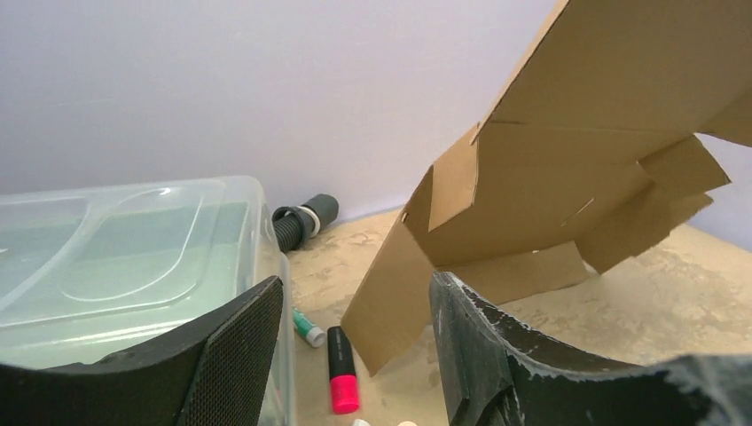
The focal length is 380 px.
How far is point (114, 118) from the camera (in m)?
0.489
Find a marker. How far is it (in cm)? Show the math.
Pixel: (309, 332)
Edges: (293, 317), (323, 343)
Span in the image = √((323 - 293)² + (343 - 317)²) = 40 px
Actual span ≈ 4.7 cm
Distance from the camera = focal length × actual span / span in the image = 380 × 4.7 / 40 = 44.6 cm
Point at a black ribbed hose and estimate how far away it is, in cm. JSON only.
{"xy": [293, 222], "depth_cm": 58.2}
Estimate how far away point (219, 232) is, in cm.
25.5
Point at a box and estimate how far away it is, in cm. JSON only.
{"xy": [567, 182], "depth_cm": 36.4}
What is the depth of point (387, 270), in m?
0.331
